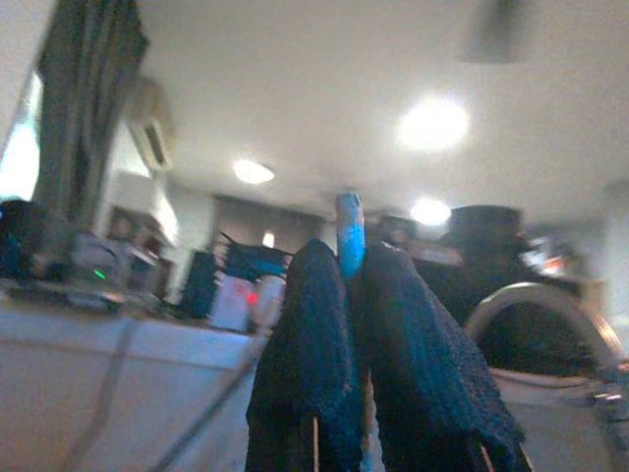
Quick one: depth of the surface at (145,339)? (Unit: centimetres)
39.9 cm.
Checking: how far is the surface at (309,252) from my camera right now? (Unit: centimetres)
8.7 cm.
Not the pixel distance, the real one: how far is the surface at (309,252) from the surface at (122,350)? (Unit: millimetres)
379 mm.
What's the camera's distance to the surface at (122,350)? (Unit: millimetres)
395 mm.
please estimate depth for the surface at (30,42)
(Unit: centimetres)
91.9 cm.
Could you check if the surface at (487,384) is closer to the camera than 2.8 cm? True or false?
False.
